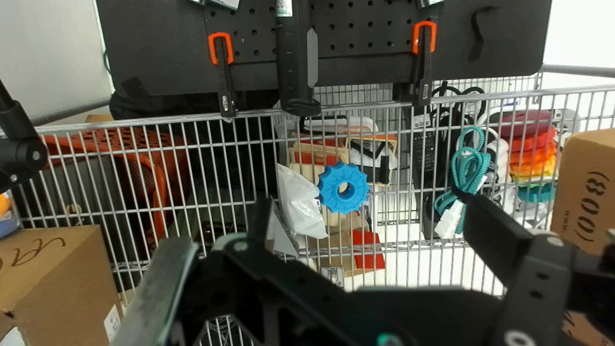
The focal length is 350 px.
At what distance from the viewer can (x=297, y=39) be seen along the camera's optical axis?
433mm

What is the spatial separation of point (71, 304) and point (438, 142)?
625 mm

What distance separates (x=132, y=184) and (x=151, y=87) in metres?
0.178

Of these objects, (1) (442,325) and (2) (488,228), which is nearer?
(1) (442,325)

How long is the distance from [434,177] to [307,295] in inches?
21.39

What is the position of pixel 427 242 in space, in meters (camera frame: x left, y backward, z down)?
(-0.220, -0.648, 0.125)

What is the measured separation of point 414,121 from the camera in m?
0.559

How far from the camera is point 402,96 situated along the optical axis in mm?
536

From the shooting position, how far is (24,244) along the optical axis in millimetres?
550

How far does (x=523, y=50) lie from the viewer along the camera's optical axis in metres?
0.483

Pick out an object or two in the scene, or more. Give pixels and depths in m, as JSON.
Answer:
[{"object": "pegboard table", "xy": [364, 29], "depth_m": 0.470}]

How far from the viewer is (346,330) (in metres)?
0.071

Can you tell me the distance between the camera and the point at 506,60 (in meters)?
0.487

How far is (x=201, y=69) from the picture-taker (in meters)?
0.509

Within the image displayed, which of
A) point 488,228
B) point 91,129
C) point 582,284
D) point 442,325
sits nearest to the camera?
point 442,325

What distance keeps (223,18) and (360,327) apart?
490 mm

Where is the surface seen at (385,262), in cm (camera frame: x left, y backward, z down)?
(-14.9, -68.2, 17.0)

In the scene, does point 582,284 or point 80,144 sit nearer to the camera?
point 582,284
